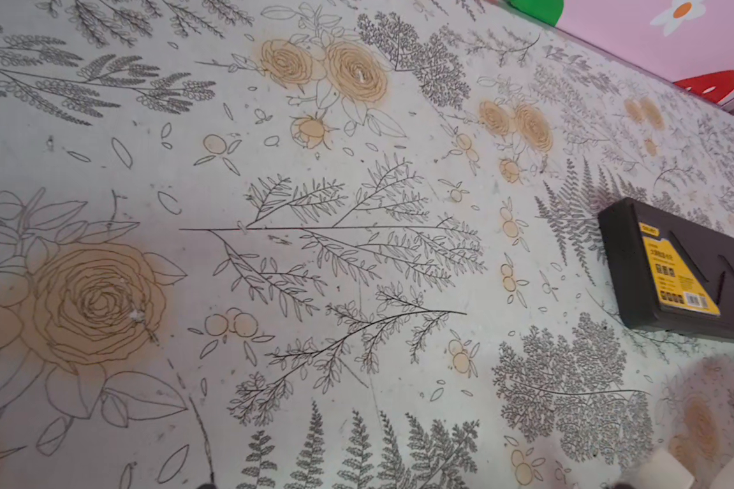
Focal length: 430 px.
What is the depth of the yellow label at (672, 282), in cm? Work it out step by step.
Actual size ≈ 6.1 cm
Opposite edges: (643, 242), (694, 311)
Size in pixels = √((694 - 643)² + (311 - 242)²) = 86 px
Depth = focal length · actual size / size in pixels = 430 · 6.1 / 86 = 30.5 cm
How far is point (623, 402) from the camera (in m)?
0.27
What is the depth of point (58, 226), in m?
0.15
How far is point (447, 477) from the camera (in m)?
0.19
